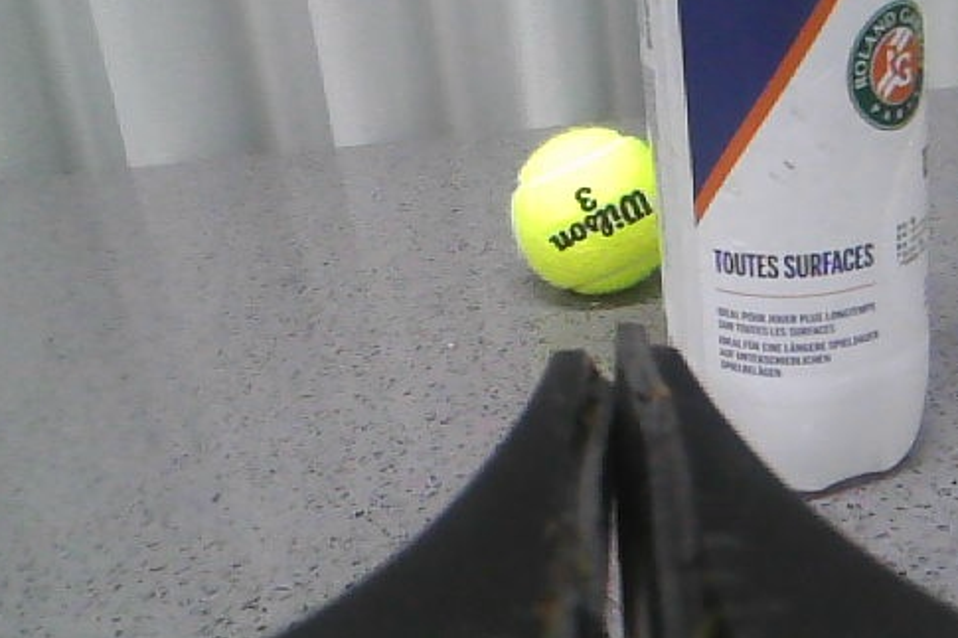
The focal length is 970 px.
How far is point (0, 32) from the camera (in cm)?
64.3
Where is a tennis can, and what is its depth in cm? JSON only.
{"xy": [791, 139], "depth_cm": 22.4}
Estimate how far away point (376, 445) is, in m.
0.30
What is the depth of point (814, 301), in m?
0.24
